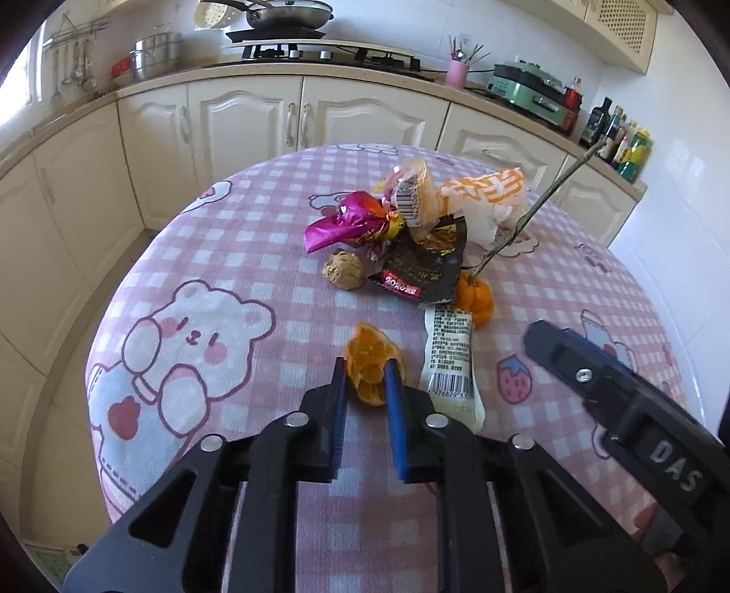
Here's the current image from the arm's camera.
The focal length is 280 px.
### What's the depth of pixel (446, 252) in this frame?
~0.180 m.

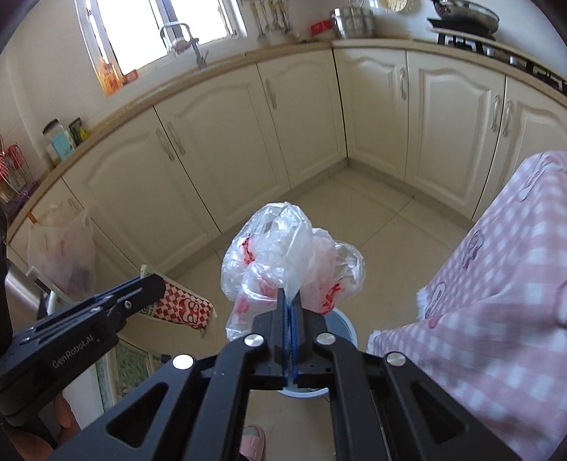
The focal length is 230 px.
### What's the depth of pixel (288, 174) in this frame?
~1.138 m.

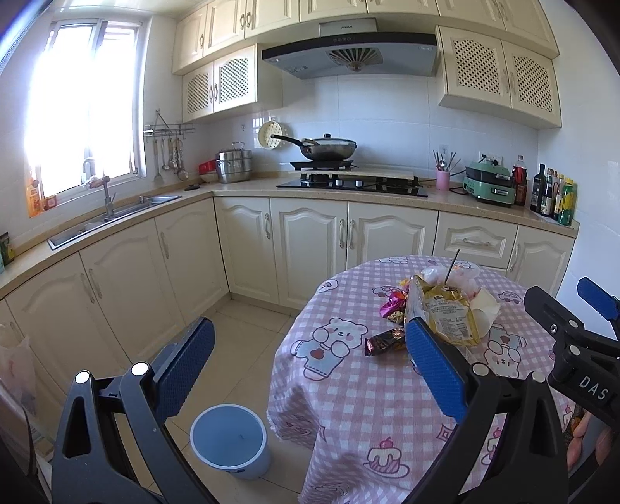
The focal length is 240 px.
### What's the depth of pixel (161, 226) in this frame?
~1.024 m.

